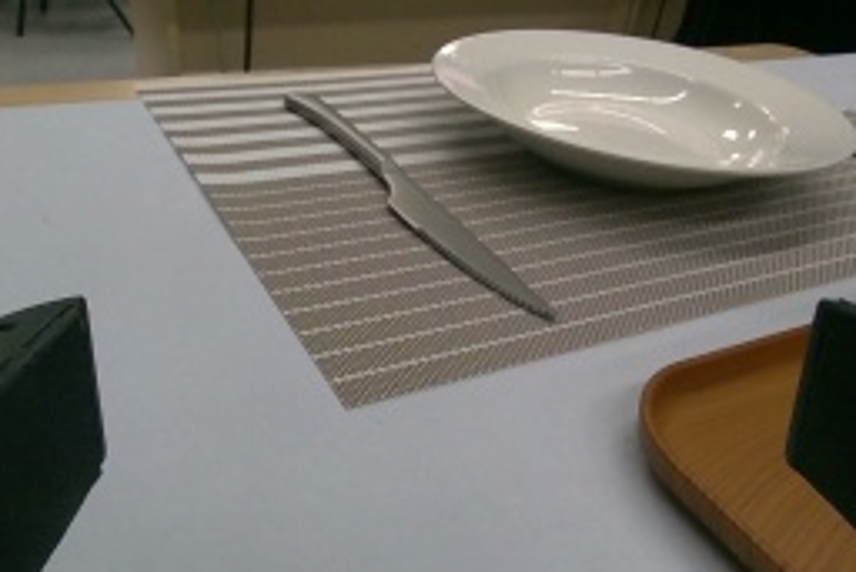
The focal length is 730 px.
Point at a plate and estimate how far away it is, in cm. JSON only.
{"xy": [647, 112], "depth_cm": 43.1}
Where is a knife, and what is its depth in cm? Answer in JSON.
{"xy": [412, 205], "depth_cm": 31.8}
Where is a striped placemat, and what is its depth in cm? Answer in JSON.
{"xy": [640, 259], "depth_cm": 30.3}
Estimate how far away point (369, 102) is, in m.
0.430
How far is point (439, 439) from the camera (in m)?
0.207
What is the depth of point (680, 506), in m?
0.193
